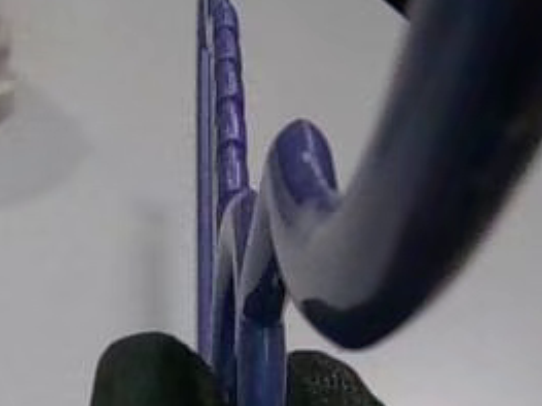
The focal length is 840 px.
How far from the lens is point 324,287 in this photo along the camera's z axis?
0.204ft

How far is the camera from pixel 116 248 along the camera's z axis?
35.1cm

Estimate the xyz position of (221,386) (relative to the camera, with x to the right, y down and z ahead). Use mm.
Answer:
(-5, 18, 81)

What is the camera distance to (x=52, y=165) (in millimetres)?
402

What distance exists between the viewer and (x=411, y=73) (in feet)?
0.177

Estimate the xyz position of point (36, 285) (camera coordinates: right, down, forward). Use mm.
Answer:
(-94, 33, 320)

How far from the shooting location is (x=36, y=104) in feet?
1.490

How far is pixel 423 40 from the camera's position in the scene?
0.174 ft

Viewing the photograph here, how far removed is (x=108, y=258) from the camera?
1.127 feet

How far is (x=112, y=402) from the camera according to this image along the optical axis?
0.074m

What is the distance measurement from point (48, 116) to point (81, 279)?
0.484 ft

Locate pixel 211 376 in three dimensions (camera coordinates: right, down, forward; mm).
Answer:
(-6, 17, 79)

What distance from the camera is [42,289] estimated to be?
0.318 meters
